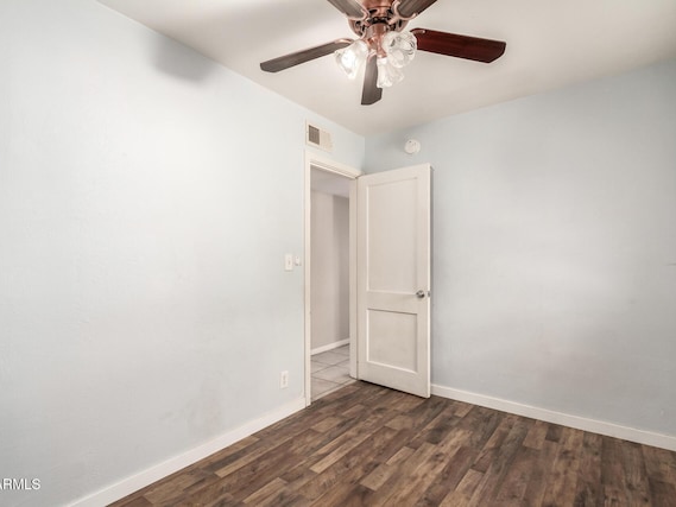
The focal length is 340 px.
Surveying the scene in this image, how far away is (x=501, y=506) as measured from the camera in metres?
1.66

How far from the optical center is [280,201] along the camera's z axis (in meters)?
2.60

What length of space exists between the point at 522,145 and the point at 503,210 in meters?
0.52

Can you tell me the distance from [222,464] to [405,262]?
6.67ft

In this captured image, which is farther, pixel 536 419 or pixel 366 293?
pixel 366 293

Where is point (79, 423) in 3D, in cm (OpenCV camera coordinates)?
(-120, 79, 157)

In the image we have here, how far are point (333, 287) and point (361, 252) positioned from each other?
1.74 m

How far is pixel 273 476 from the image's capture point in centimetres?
188

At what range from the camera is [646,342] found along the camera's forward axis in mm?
2202

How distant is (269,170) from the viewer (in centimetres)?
251

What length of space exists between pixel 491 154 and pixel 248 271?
2.14 m

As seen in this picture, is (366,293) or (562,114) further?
(366,293)

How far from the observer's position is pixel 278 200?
258cm

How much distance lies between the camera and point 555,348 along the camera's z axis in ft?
8.20

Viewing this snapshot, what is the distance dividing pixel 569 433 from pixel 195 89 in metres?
3.34

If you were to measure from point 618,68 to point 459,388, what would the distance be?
2.60 m

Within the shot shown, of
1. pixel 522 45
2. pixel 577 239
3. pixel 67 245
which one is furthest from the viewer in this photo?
pixel 577 239

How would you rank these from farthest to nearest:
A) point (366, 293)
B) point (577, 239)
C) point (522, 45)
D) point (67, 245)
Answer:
1. point (366, 293)
2. point (577, 239)
3. point (522, 45)
4. point (67, 245)

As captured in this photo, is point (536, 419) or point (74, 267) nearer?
point (74, 267)

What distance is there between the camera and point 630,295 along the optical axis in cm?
225

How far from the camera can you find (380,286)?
3242 mm

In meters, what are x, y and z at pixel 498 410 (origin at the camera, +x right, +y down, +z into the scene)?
(1.28, 1.25, 2.73)

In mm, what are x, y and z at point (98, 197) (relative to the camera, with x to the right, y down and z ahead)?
(-1166, -271, 1649)
